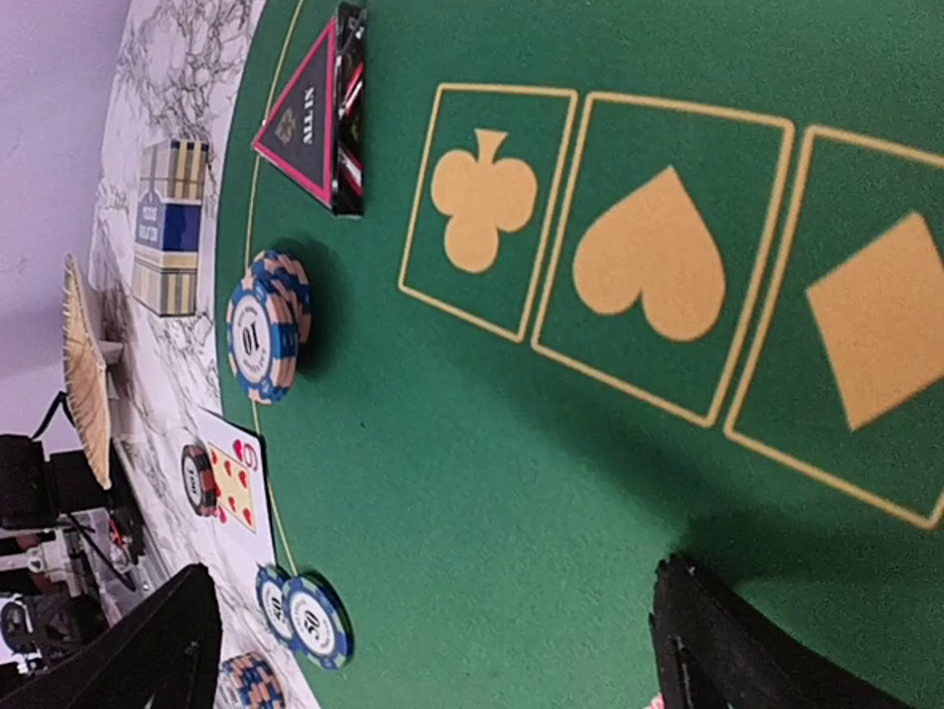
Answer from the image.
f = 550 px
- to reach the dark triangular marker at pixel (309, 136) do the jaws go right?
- Nope
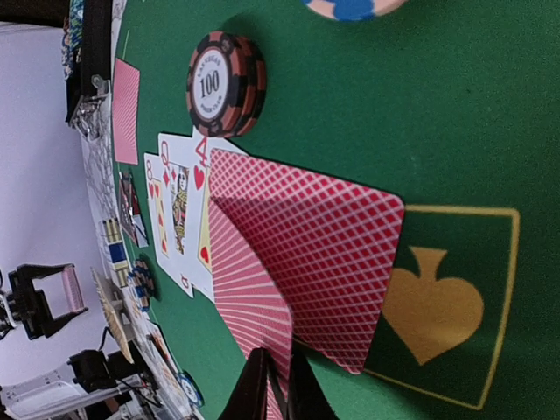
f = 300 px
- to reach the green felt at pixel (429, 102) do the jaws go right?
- Yep
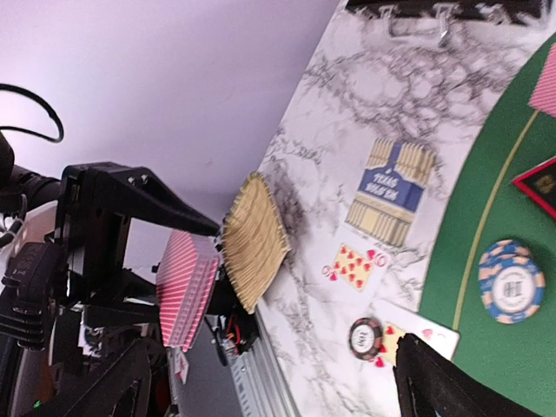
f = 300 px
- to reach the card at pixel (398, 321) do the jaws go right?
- Yep
